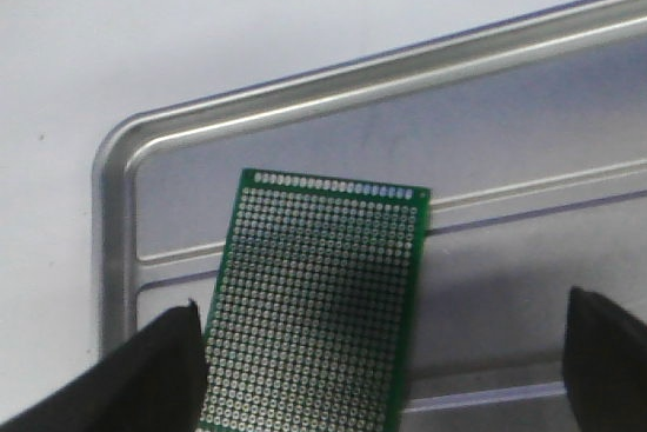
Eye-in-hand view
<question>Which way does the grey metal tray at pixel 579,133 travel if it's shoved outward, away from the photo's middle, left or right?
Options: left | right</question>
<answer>right</answer>
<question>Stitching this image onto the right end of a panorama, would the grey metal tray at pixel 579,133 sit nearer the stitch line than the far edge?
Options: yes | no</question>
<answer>no</answer>
